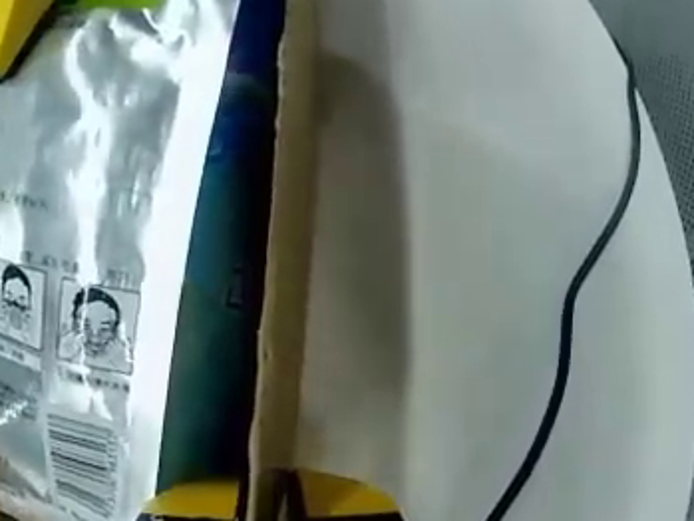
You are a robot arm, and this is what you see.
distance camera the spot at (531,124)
0.164 m
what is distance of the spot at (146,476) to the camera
0.075 m
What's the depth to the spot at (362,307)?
0.145 m
